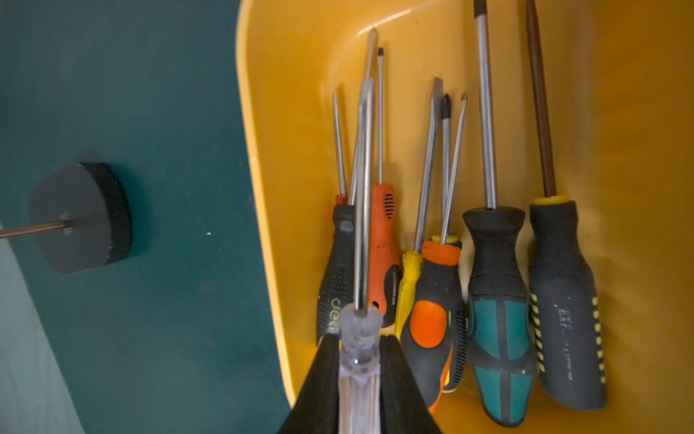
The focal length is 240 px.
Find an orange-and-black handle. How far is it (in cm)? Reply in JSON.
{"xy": [427, 336], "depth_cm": 12.8}
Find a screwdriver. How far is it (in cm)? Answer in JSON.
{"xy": [500, 347], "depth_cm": 12.1}
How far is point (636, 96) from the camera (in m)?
0.099
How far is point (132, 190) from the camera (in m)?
0.287
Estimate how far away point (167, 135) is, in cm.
25.2
